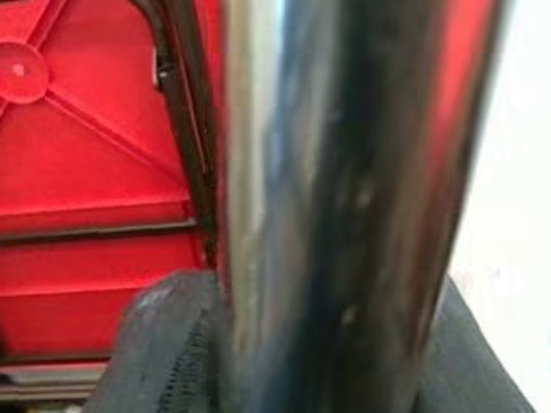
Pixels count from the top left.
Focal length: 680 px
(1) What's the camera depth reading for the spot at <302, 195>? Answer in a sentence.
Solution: The estimated depth of the spot at <302, 195> from the camera is 2.3 in.
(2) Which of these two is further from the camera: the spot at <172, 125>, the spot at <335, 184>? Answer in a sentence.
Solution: For the spot at <172, 125> versus the spot at <335, 184>, the deeper object is the spot at <172, 125>.
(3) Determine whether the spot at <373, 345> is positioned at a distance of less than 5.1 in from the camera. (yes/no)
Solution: Yes.
